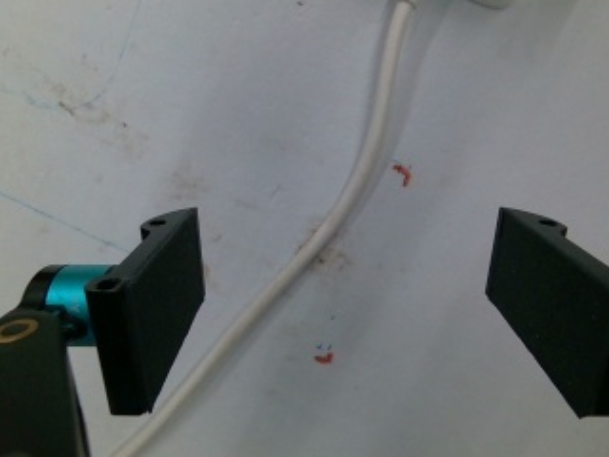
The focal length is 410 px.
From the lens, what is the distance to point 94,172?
21.3 centimetres

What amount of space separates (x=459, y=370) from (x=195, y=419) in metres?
0.137

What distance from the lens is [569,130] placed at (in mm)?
180

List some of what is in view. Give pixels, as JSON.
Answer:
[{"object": "cable", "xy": [364, 162]}]

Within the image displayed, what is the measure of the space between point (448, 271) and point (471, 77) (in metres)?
0.089

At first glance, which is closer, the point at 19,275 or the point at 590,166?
the point at 590,166

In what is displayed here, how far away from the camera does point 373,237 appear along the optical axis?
0.196 meters

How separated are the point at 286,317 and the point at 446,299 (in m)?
0.077

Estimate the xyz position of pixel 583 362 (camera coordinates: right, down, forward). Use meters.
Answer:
(0.052, 0.025, 0.076)

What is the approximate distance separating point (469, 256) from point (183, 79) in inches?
6.34

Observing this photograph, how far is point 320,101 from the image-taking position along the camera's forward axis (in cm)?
19.4

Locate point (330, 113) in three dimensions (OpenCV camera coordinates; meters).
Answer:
(0.012, -0.054, 0.194)

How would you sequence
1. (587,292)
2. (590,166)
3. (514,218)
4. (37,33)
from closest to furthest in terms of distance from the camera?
(587,292) → (514,218) → (590,166) → (37,33)

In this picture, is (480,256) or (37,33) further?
(37,33)

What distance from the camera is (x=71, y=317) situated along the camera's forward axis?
78 millimetres

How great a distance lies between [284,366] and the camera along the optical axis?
20.7cm

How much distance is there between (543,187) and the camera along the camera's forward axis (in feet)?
0.602

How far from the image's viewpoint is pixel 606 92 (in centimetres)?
17.7
